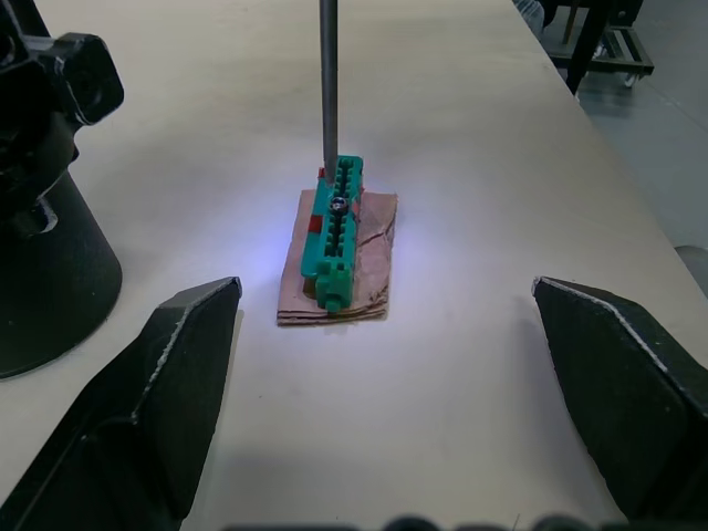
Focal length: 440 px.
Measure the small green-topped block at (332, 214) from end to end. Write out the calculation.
True size ≈ 4.0 cm
Edges: (324, 307), (338, 159)
Apparent size = √((338 - 324)² + (307 - 159)²) = 149 px
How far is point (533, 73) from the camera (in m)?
0.210
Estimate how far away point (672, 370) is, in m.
0.062
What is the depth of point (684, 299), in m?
0.112
